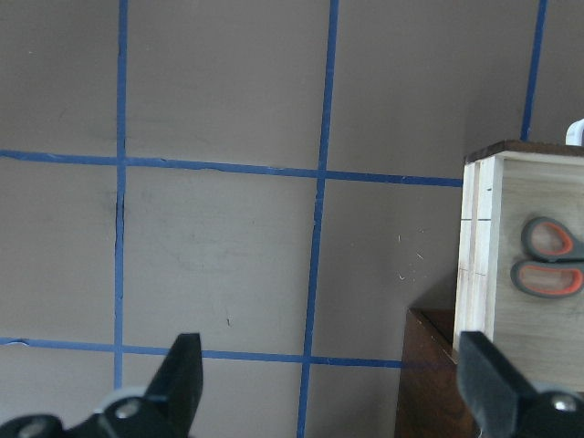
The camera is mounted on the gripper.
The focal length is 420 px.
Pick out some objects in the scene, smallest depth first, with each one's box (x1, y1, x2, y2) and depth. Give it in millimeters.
- wooden drawer: [454, 141, 584, 391]; 394 mm
- gray and orange scissors: [511, 217, 584, 298]; 400 mm
- dark brown wooden box: [395, 309, 480, 438]; 451 mm

